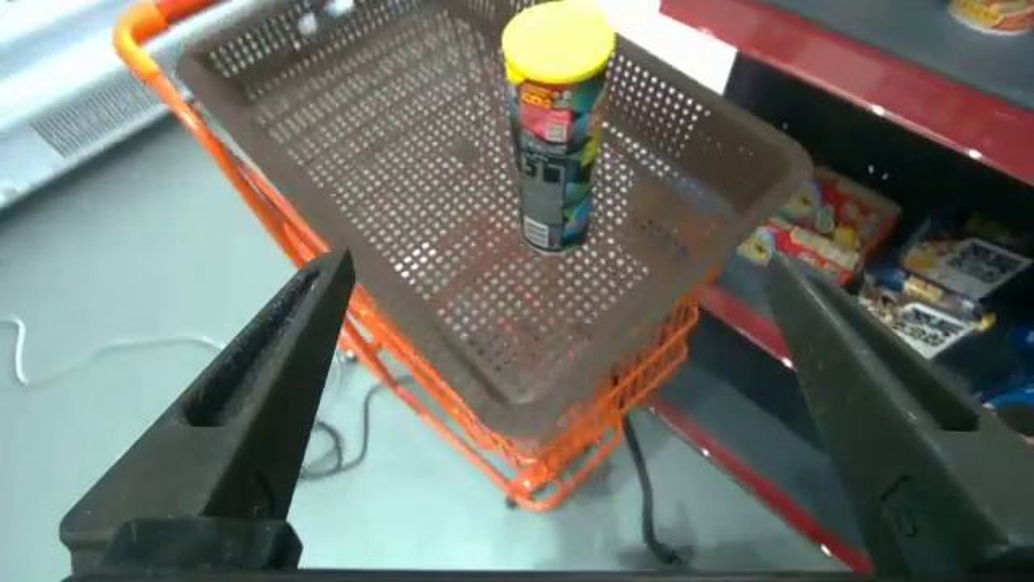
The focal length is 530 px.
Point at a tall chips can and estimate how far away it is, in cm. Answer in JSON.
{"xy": [558, 37], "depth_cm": 34.0}
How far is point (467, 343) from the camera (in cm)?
47.7
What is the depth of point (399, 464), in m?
1.107
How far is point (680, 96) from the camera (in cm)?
50.8
